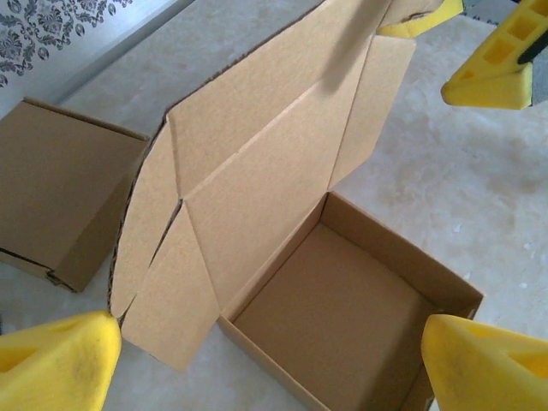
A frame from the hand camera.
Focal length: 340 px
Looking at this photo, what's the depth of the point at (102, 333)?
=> Roughly 86 millimetres from the viewpoint.
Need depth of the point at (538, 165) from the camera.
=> I'd estimate 405 millimetres.
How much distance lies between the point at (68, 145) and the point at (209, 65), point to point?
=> My estimate is 234 millimetres.
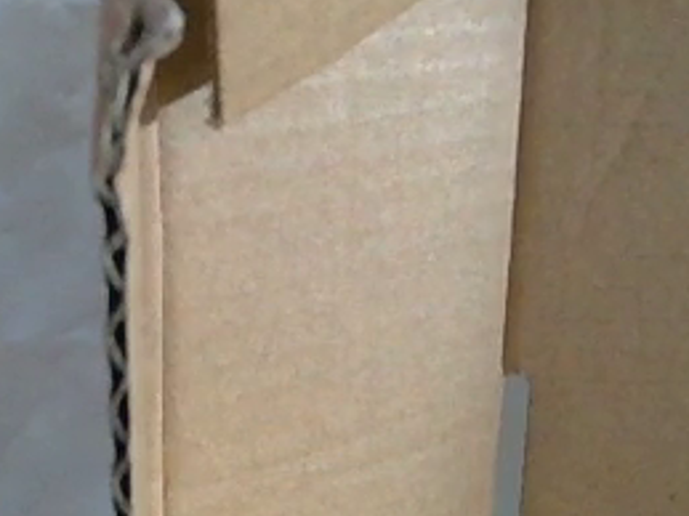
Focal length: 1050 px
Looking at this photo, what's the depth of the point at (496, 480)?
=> Roughly 148 millimetres from the viewpoint.
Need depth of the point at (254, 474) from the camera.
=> I'd estimate 127 millimetres.
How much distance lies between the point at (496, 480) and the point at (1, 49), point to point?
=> My estimate is 210 millimetres.
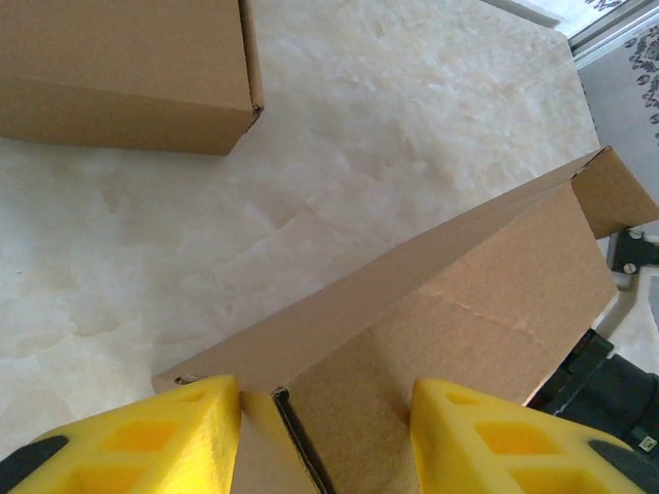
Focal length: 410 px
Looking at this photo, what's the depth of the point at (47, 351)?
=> Roughly 184 millimetres from the viewpoint.
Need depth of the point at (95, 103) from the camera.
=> I'd estimate 182 millimetres.
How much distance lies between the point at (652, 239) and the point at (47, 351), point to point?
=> My estimate is 304 millimetres.
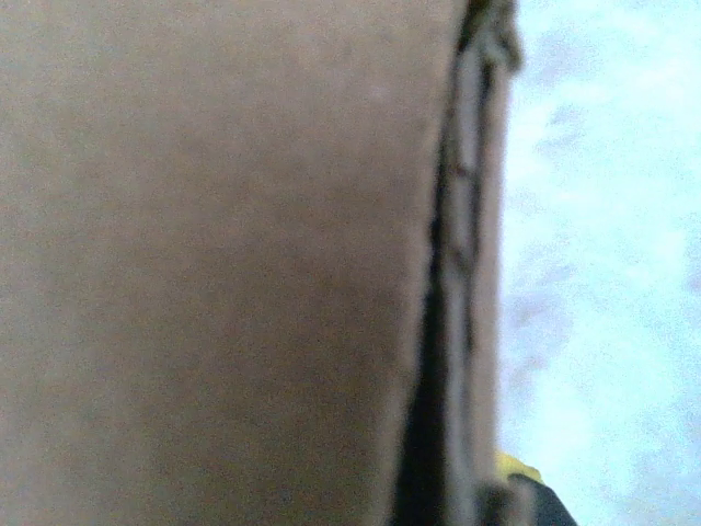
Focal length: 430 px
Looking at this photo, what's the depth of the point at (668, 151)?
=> Roughly 204 millimetres from the viewpoint.
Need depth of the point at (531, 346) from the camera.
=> I'd estimate 176 millimetres.
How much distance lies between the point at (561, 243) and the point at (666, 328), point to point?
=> My estimate is 54 millimetres.
